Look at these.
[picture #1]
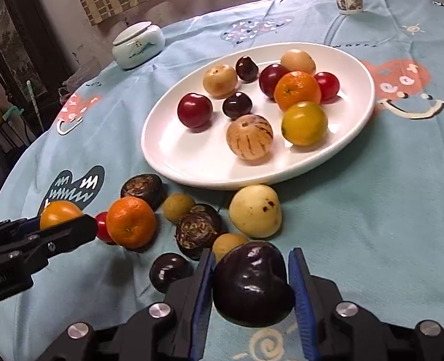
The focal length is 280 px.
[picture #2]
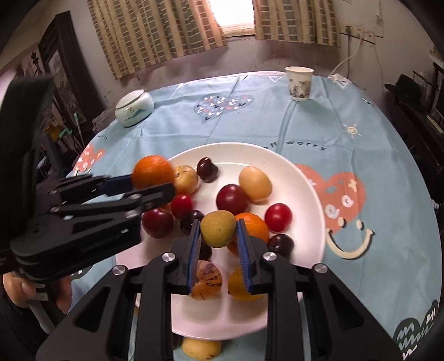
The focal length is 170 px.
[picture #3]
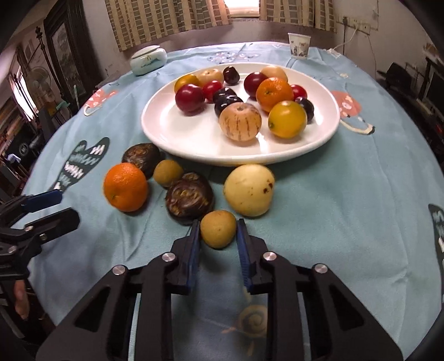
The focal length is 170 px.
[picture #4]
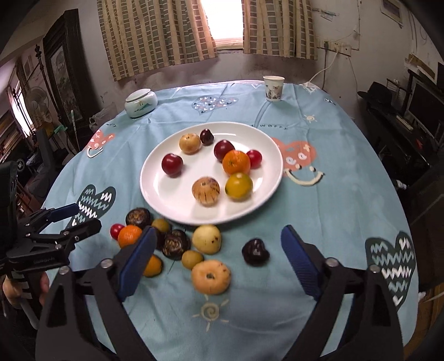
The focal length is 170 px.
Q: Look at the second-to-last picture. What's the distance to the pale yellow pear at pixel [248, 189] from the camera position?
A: It's 4.3 inches away.
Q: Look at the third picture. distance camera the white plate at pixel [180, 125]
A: Depth: 8.2 inches.
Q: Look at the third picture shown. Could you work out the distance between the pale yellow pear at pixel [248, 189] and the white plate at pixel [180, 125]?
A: That's roughly 5.6 inches.
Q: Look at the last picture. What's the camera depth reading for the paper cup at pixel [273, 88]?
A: Approximately 18.8 inches.
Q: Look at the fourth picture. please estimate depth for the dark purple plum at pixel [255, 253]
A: Maybe 7.4 inches.
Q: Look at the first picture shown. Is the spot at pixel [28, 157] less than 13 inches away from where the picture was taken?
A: no
